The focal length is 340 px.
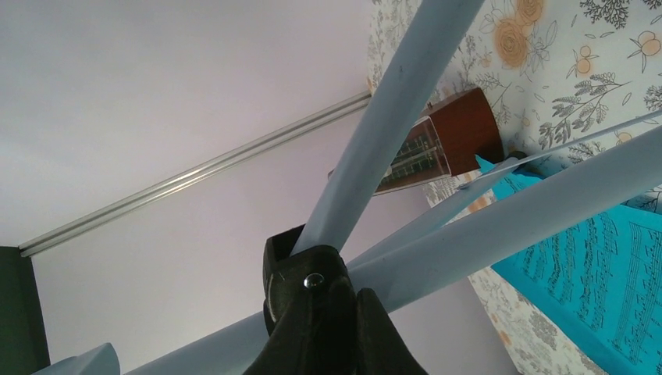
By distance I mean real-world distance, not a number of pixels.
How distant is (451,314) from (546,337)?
10.58 inches

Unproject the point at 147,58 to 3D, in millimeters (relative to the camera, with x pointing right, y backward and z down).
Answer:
(-265, -477, -188)

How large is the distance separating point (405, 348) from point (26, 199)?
0.849 meters

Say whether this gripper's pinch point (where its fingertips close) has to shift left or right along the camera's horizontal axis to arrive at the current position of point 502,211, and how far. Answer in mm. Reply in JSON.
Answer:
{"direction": "right", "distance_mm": 53}

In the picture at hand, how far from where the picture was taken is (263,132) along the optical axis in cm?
82.5

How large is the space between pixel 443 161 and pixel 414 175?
0.122 ft

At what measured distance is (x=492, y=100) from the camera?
370mm

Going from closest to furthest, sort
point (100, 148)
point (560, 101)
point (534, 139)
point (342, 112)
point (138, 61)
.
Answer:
point (560, 101), point (534, 139), point (138, 61), point (100, 148), point (342, 112)

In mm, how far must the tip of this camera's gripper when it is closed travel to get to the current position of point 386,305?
16

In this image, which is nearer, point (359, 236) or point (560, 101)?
point (560, 101)

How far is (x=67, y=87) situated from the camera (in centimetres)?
46.0

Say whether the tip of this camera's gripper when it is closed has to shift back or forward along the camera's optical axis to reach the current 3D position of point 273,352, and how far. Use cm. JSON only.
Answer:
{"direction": "back", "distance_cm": 3.4}

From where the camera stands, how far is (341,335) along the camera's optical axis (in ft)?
0.297

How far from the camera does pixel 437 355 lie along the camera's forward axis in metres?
0.728

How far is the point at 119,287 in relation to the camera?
31.58 inches

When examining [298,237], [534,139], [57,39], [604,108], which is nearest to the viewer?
[298,237]

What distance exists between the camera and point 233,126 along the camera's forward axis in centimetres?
74.0

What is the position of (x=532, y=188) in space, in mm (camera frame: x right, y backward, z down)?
(66, -110, -1)

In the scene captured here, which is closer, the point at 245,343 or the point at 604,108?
the point at 245,343

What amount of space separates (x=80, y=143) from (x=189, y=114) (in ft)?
0.607

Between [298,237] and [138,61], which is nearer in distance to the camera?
[298,237]

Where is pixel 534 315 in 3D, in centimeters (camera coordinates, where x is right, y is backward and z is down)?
(30.0, -49.4, 18.6)

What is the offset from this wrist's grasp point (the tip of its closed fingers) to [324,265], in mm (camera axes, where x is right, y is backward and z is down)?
(-4, -2, -12)

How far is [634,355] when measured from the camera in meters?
0.317

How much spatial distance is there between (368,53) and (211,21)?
1.140ft

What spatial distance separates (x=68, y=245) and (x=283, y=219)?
0.545 meters

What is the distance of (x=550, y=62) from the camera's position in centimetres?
27.3
